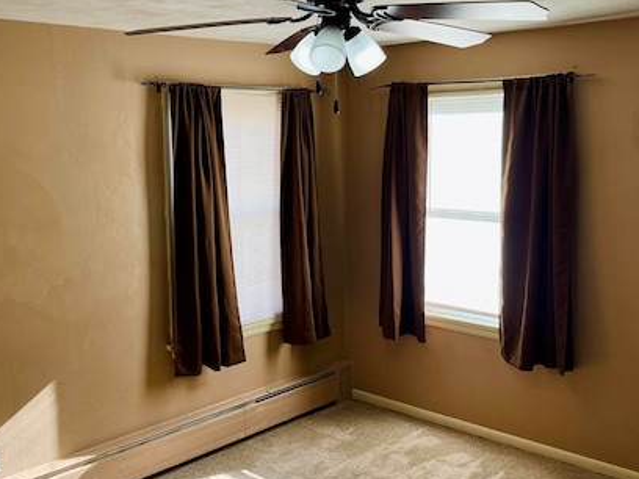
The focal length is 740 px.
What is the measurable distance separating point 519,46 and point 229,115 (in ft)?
5.30

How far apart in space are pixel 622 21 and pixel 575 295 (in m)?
1.38

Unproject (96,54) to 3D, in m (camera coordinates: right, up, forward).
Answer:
(-1.09, 0.90, 3.53)

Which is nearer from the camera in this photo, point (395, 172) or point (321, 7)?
point (321, 7)

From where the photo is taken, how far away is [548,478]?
3.87 metres

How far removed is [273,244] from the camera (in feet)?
14.8

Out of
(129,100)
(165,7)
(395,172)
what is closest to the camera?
(165,7)

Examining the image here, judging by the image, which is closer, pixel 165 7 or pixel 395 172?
pixel 165 7

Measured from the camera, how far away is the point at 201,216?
388 centimetres

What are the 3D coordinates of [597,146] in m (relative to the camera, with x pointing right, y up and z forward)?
(1.40, 0.47, 3.76)

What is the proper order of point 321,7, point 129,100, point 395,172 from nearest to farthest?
point 321,7, point 129,100, point 395,172

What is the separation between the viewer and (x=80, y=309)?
3.59 metres

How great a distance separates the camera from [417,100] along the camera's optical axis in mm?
4334

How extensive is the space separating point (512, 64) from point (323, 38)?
2.14 meters

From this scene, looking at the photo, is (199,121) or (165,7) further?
(199,121)

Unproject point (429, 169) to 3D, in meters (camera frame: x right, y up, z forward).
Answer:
(0.66, 0.42, 4.46)

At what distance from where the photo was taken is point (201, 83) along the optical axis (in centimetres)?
395

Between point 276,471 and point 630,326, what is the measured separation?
1.98 meters

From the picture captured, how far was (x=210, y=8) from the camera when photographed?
2973mm

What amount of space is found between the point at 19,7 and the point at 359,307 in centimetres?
286

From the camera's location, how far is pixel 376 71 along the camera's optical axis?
4575 mm

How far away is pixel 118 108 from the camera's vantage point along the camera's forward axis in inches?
144

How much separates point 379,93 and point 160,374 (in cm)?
216
